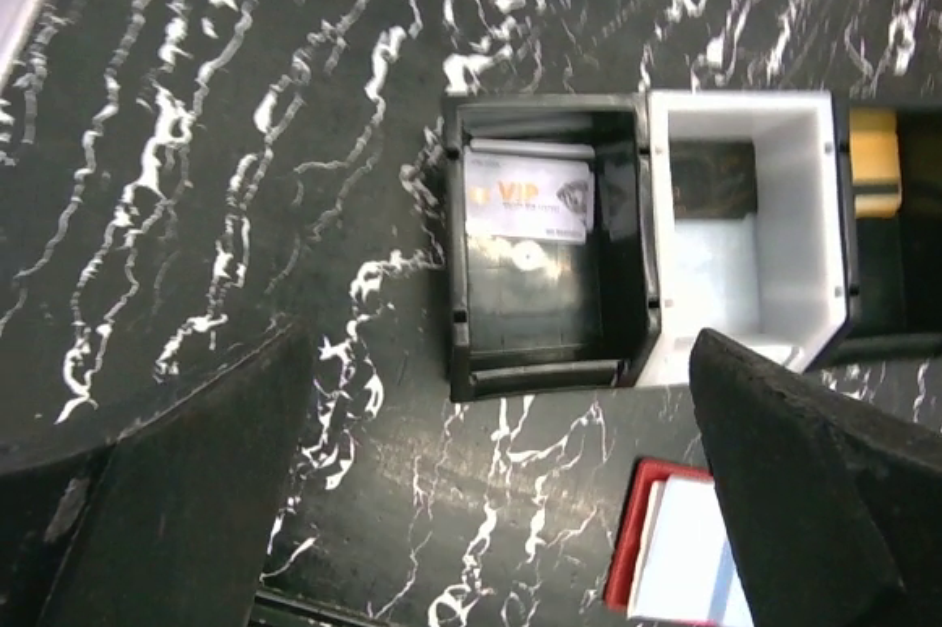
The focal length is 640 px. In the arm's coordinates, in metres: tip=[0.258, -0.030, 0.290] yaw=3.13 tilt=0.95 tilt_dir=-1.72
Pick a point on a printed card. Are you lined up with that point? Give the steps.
Printed card: at (527, 200)
Where the gripper would land if lowered straight down: (425, 313)
Gap right in the picture ≈ 0.067 m
Gap up in the picture ≈ 0.076 m
Picture right, in the arm's axes = (cos(yaw), sin(yaw)) = (cos(3.13), sin(3.13)) = (-1.000, 0.012)
Picture up, in the arm's axes = (-sin(yaw), cos(yaw)) = (-0.012, -1.000)
Move = gap right × picture right + gap up × picture up = 0.067 × (-1.000, 0.012) + 0.076 × (-0.012, -1.000) = (-0.068, -0.075) m
New position = tip + move = (0.258, -0.030) + (-0.068, -0.075) = (0.190, -0.105) m
Distance to move = √((-0.068)² + (-0.075)²) = 0.101 m
Lined up (within 0.02 m)? 0.101 ≥ 0.02, so no
